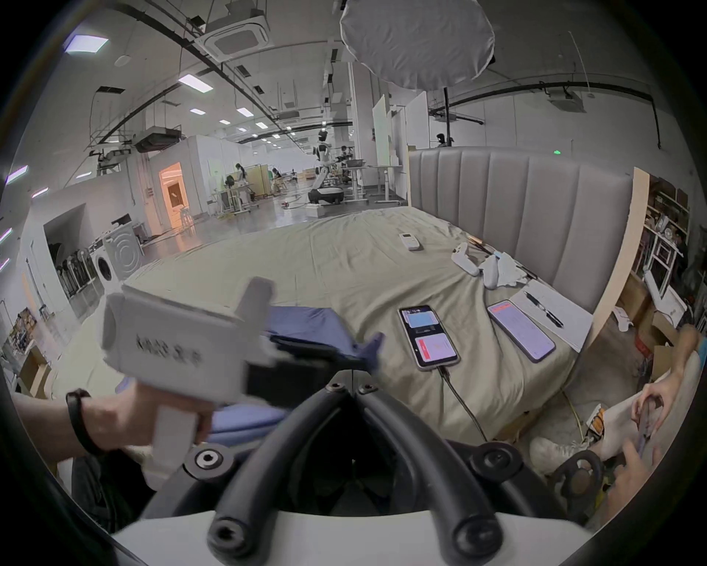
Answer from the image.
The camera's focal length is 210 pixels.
- real distance point (367, 279) to point (402, 115): 3.8 m.
- real distance point (476, 323) to point (284, 122): 7.9 m.
- real distance point (297, 197) to point (414, 103): 3.8 m.
- depth of point (476, 323): 0.4 m.
- point (402, 115) depth estimate: 2.8 m.
